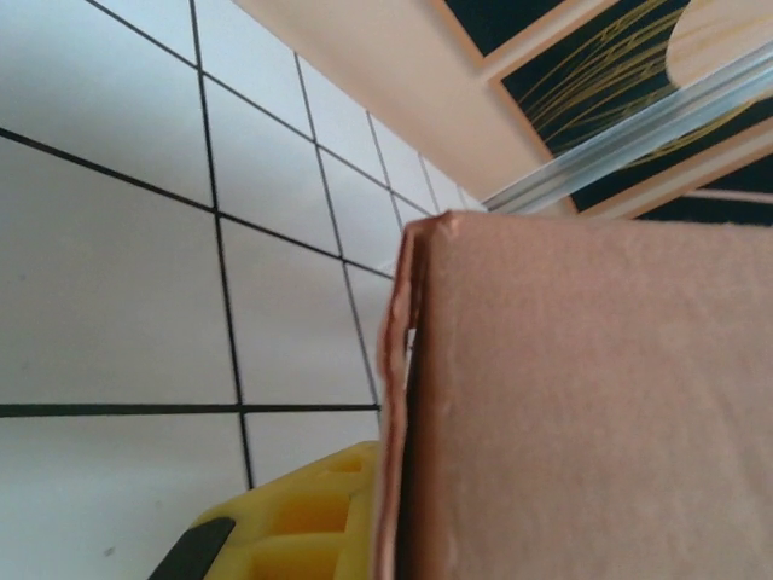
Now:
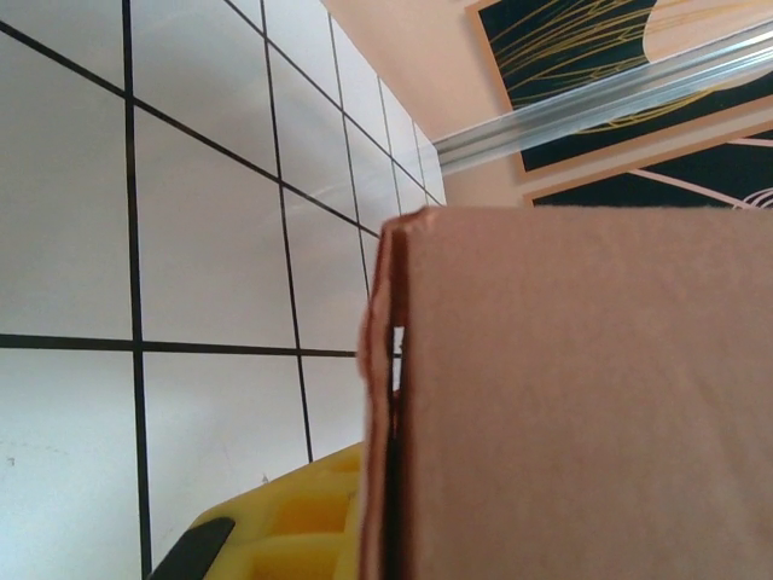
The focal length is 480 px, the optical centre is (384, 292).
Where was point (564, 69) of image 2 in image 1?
[595, 112]
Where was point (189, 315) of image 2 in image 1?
[281, 383]
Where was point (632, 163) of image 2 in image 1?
[686, 186]
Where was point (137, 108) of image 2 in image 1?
[224, 221]
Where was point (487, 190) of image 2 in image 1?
hidden
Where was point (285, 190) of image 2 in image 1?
[348, 266]
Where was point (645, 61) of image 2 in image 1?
[675, 88]
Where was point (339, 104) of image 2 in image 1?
[387, 185]
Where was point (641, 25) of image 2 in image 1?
[662, 58]
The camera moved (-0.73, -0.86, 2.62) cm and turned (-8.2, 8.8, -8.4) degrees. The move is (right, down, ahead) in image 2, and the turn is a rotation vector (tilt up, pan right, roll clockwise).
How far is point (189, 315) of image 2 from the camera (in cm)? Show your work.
Same point in image 1: (281, 383)
Lens distortion: small
Without the rotation = (281, 383) rotated by (8.2, -8.8, 8.4) degrees = (195, 294)
Parallax in y = 294 - 315 = -21 px
Pixels from centre = 294 - 292 = 2 px
Depth = (focal length * move down - pixels from centre * move ahead) / parallax = (480 * (-0.86) - 2 * 2.62) / (-21) = (-412.8 - 5.24) / (-21) = -418.04 / (-21) = 19.9 cm
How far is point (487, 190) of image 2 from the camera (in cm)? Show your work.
Same point in image 1: hidden, so can't triangulate
Depth by eye ≈ 70.9 cm
